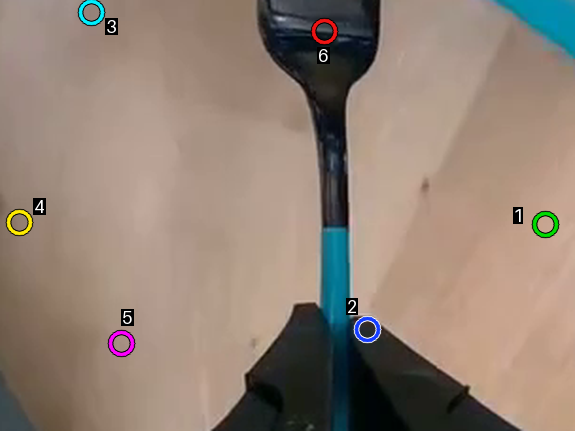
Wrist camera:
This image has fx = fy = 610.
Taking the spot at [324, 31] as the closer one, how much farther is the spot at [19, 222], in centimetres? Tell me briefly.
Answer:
Approximately 8.3 cm.
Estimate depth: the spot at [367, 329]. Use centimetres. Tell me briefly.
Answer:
Approximately 10.0 cm.
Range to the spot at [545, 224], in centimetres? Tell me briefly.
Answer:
22.3 cm from the camera.
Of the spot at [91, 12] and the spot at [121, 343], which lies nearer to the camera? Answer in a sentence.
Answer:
That's the spot at [91, 12].
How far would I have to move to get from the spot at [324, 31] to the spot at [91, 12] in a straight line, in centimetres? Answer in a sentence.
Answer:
It's about 8.7 cm.
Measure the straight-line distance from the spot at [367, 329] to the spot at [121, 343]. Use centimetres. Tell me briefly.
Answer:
Roughly 14.1 cm.
